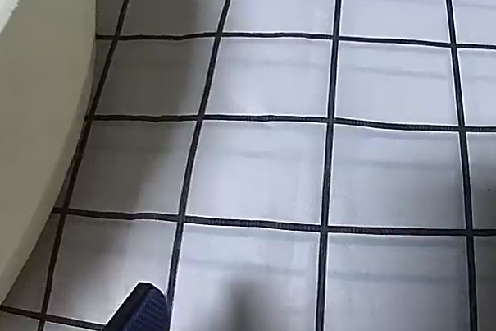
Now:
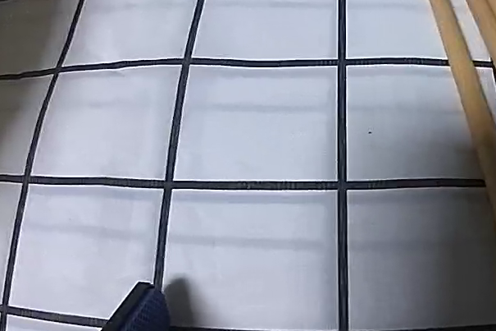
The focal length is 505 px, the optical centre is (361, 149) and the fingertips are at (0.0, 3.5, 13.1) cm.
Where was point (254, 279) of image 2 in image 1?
[403, 308]
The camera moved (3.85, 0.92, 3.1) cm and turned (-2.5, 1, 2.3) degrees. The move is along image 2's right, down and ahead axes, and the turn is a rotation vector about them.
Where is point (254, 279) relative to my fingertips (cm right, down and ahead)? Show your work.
In image 1: (403, 308)
Lens distortion: small
Corrected for the turn = (403, 308) rotated by (2.5, -1, -2.3) degrees = (399, 282)
Parallax in x = 399 − 254 = 145 px
Pixels from centre = 399 − 361 = 38 px
Depth = (focal length × move right − pixels from centre × move ahead) ÷ parallax = (505 × 3.85 − 38 × 3.1) ÷ 145 = (1944.25 − 117.8) ÷ 145 = 1826.45 ÷ 145 = 12.6 cm
Right of the camera ≈ -2.8 cm
Down from the camera ≈ 3.4 cm
Offset = (right, down, depth) − fingertips = (-2.8, 3.4, 12.6) − (0.0, 3.5, 13.1) = (-2.8, -0.1, -0.5) cm
Between the fingers? maybe
